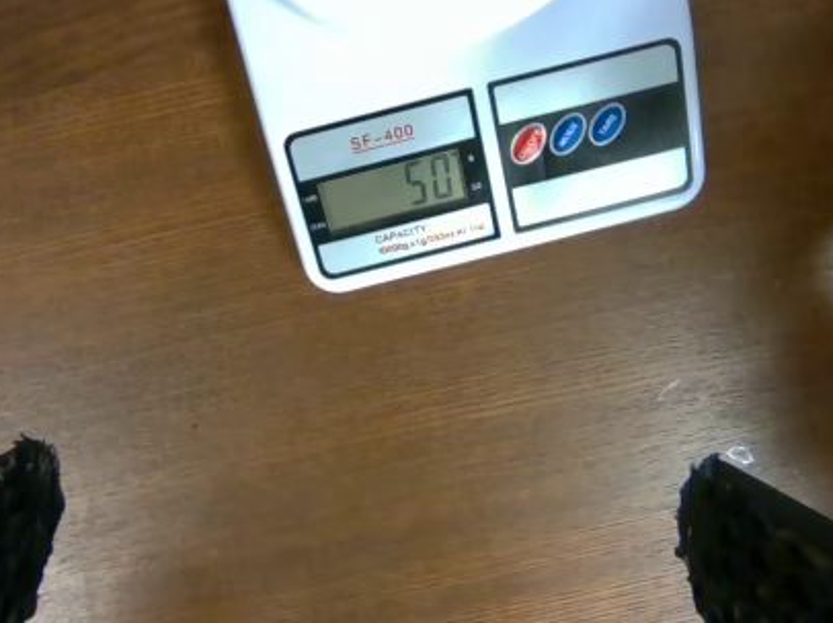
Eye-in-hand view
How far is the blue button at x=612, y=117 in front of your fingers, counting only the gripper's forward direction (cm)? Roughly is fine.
16 centimeters.
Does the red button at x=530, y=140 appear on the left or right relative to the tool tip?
Right.
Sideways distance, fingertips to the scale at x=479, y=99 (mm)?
Right: 34 millimeters.
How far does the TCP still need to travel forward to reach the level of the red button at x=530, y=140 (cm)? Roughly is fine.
16 centimeters.
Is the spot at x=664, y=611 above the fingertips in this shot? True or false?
False.
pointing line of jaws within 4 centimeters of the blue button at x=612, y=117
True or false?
False.
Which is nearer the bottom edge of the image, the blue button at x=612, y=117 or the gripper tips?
The gripper tips.
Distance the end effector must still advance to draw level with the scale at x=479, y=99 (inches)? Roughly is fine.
6 inches.
